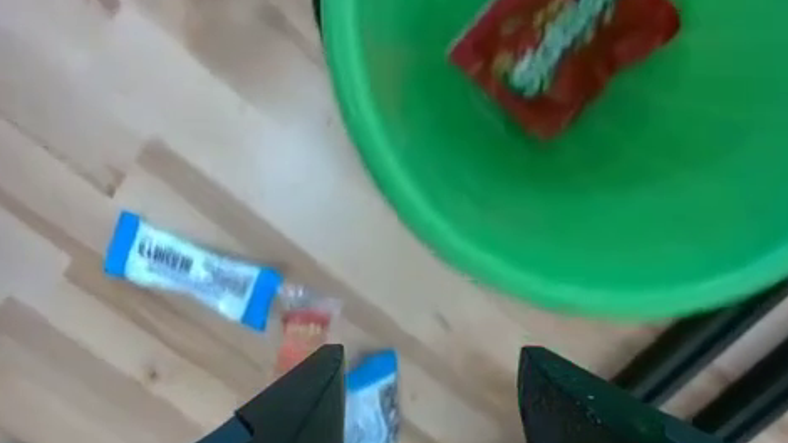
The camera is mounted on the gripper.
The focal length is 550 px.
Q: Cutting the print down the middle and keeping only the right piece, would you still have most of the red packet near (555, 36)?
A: yes
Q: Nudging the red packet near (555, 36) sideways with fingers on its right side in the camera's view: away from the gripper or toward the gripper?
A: toward the gripper
